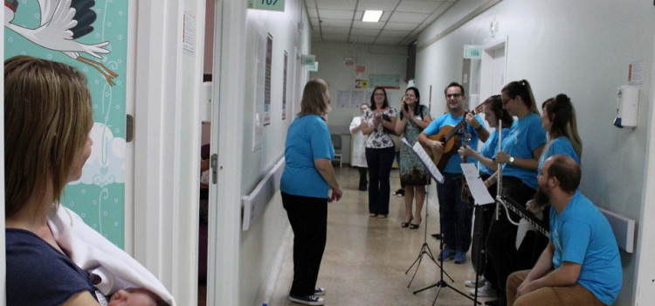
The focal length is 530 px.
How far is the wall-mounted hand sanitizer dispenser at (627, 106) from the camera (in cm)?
252.0
